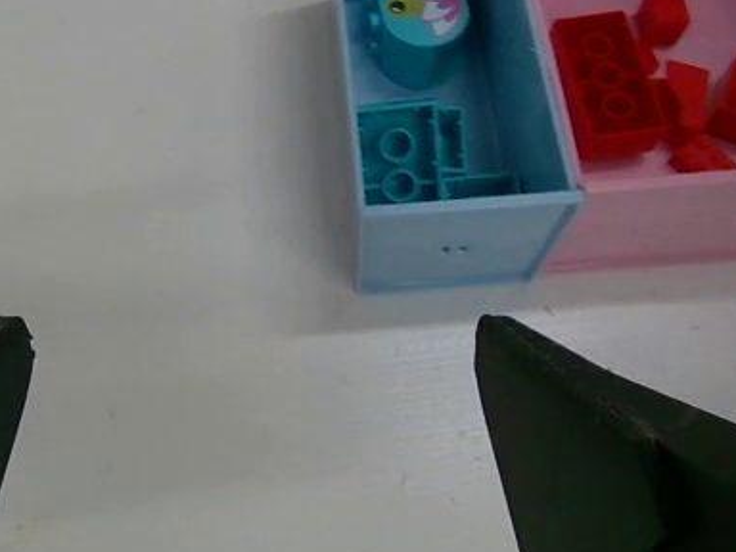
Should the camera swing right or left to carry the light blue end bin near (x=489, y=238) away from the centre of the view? left
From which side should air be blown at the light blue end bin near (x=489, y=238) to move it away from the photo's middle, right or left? left
